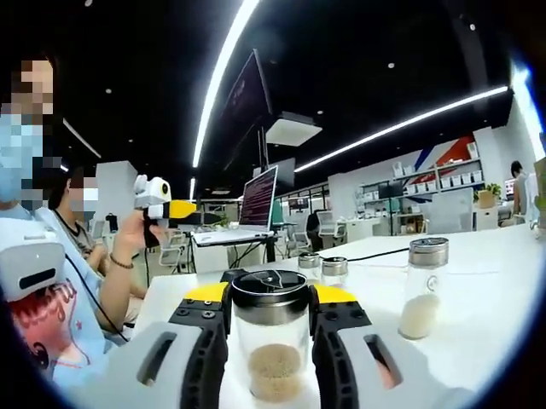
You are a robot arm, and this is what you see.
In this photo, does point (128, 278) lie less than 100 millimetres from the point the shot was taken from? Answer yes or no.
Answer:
No
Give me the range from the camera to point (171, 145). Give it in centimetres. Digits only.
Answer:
356.1
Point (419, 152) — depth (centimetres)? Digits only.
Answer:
364.1
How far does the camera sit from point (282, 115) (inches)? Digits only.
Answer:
108.2
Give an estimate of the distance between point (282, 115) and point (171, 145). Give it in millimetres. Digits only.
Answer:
2644
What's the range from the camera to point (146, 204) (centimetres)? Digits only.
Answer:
30.1
